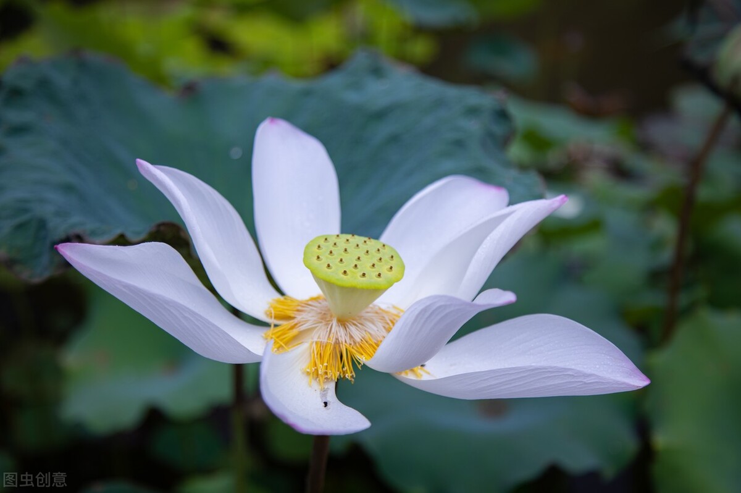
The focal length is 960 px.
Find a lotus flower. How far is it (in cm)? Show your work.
Location: (351, 291)
Endpoints: (57, 247), (648, 380)
Apparent span = √((648 − 57)² + (380 − 247)²) = 606 px
Actual span ≈ 22.1 cm
Depth = focal length × actual span / apparent span = 960 × 22.1 / 606 = 35.0 cm
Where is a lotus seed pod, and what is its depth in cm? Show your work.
Location: (352, 270)
Endpoints: (304, 262), (401, 278)
Apparent span = √((401 − 304)² + (278 − 262)²) = 98 px
Actual span ≈ 3.6 cm
Depth = focal length × actual span / apparent span = 960 × 3.6 / 98 = 35.3 cm
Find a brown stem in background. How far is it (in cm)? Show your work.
Location: (686, 220)
Endpoints: (662, 338), (726, 104)
Apparent span = √((726 − 662)² + (338 − 104)²) = 243 px
Actual span ≈ 14.1 cm
Depth = focal length × actual span / apparent span = 960 × 14.1 / 243 = 55.7 cm
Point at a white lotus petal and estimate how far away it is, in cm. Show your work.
Location: (528, 363)
Endpoints: (397, 377), (628, 361)
Apparent span = √((628 − 397)² + (377 − 361)²) = 232 px
Actual span ≈ 7.8 cm
Depth = focal length × actual span / apparent span = 960 × 7.8 / 232 = 32.3 cm
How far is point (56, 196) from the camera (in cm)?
39.5
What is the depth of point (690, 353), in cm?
50.6
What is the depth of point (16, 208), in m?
0.385
